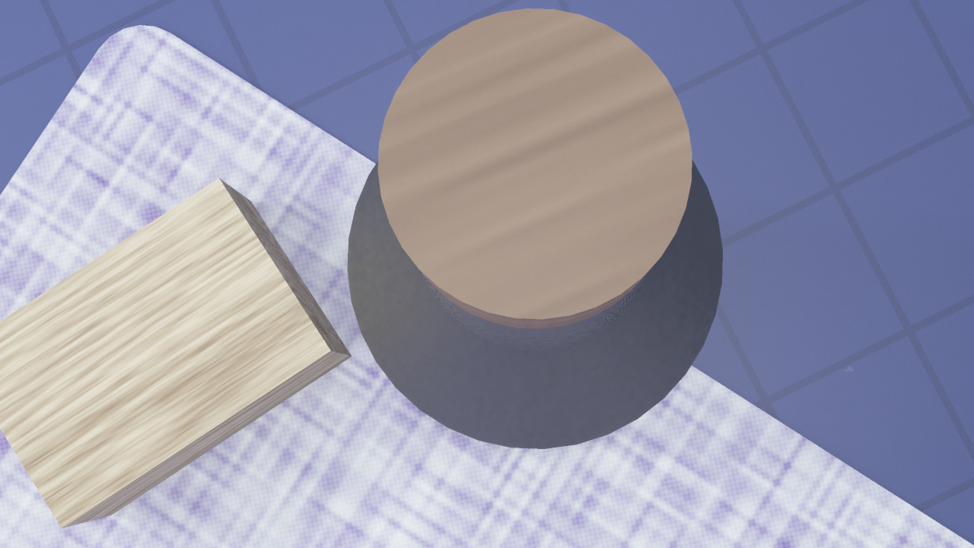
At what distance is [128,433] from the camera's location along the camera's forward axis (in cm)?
33.0

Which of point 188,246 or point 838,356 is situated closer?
point 188,246

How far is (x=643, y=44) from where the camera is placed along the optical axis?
0.37 meters

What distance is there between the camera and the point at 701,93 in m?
0.37

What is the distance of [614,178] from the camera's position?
13.7 cm

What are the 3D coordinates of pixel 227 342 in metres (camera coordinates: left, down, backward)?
(0.059, 0.016, -0.331)

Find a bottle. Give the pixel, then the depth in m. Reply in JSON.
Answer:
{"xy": [535, 234], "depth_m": 0.137}

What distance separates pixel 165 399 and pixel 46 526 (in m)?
0.06

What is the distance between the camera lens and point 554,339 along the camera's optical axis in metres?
0.17

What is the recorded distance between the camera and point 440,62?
0.455ft

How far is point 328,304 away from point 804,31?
0.14m

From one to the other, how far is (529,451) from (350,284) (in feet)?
0.48

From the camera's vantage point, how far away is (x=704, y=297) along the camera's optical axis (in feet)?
0.72

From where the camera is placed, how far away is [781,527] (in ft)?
1.18

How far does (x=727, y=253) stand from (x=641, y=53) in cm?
23.6

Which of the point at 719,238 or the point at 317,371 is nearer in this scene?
the point at 719,238

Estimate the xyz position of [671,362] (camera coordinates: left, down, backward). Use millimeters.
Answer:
(-28, 13, -218)

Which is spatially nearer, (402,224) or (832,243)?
(402,224)
